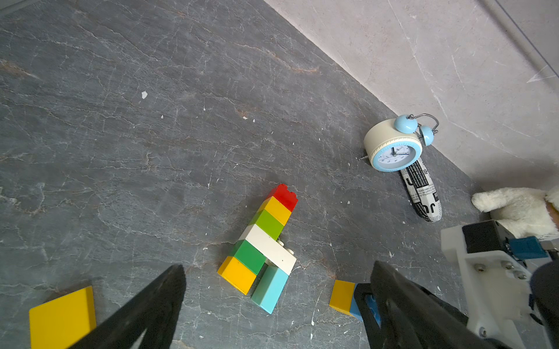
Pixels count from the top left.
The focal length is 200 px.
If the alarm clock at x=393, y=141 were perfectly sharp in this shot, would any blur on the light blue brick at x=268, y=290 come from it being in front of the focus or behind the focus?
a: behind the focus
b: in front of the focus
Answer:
b
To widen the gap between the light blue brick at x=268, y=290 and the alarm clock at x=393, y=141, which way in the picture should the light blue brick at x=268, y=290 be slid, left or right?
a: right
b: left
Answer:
b
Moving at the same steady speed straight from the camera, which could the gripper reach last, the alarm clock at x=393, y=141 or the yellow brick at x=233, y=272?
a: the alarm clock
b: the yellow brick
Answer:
a
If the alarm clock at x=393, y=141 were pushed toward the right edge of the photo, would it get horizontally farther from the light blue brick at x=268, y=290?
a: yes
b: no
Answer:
a
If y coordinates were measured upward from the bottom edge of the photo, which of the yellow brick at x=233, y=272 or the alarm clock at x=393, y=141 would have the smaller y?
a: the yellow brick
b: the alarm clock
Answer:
a
